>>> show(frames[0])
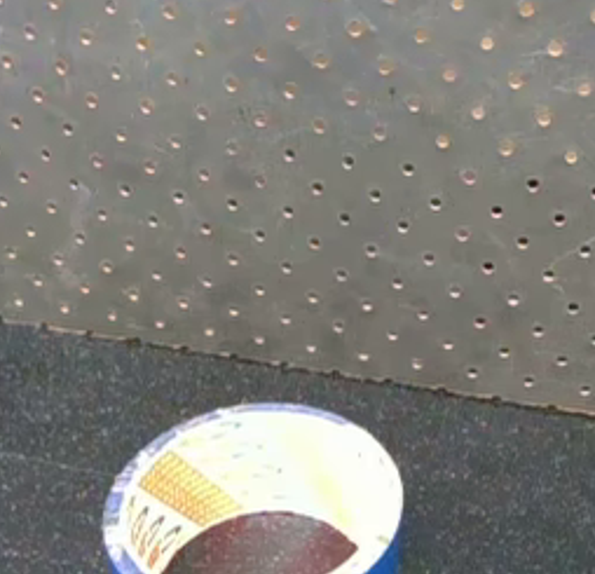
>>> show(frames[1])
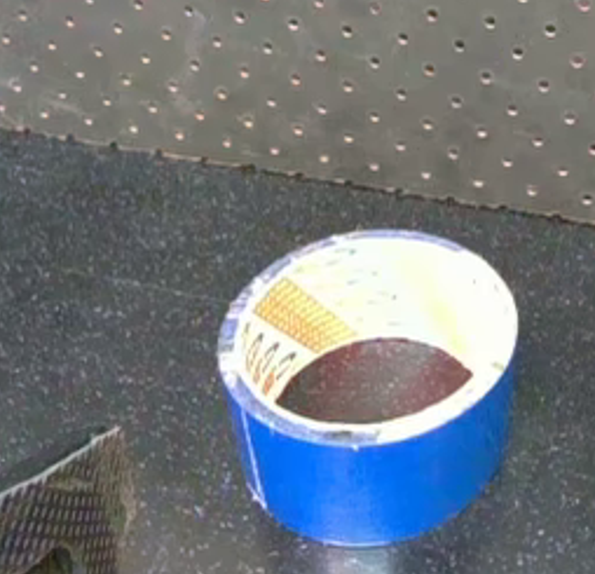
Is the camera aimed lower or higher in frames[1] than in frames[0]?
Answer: Lower
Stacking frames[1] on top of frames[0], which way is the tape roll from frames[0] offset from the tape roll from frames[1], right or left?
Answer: Left
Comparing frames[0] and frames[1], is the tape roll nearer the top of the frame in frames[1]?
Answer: Yes
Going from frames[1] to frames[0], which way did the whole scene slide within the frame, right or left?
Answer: Left
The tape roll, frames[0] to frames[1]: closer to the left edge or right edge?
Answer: Right edge
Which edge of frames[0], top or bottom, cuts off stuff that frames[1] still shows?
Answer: Bottom
